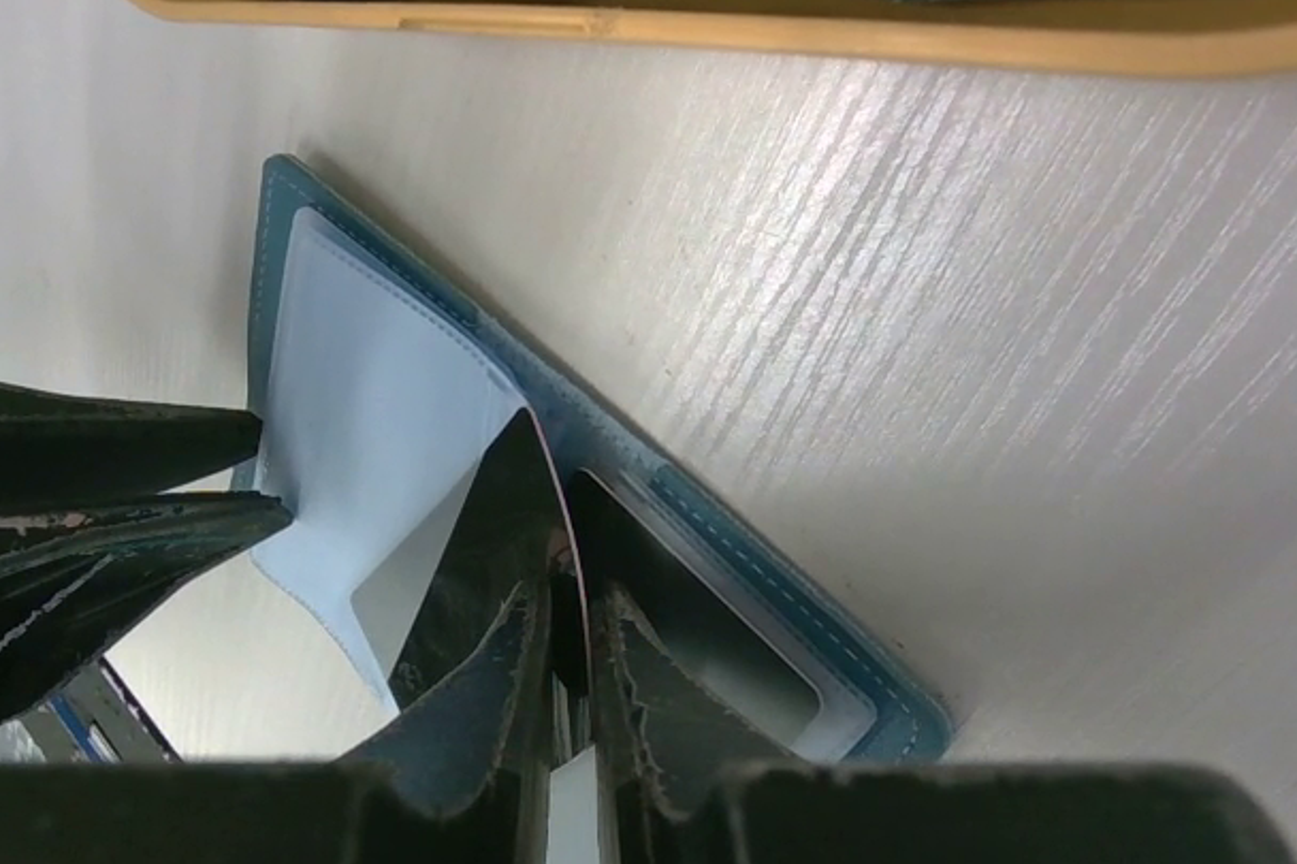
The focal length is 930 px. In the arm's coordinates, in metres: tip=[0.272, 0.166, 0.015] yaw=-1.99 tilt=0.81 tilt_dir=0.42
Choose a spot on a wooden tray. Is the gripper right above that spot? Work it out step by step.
Wooden tray: pixel (1270, 28)
Spot straight below the gripper: (574, 595)
Offset right in the image ≈ 0.078 m
Offset up in the image ≈ 0.076 m
Image right, in the arm's axes = (cos(yaw), sin(yaw)) = (cos(-1.99), sin(-1.99)) = (-0.407, -0.913)
Image up, in the arm's axes = (-sin(yaw), cos(yaw)) = (0.913, -0.407)
Move = offset right × image right + offset up × image up = 0.078 × (-0.407, -0.913) + 0.076 × (0.913, -0.407) = (0.038, -0.102) m
Goal = tip + move = (0.272, 0.166) + (0.038, -0.102) = (0.310, 0.064) m
Length of the move = √(0.038² + (-0.102)²) = 0.109 m
Lined up (within 0.02 m)? 0.109 ≥ 0.02, so no
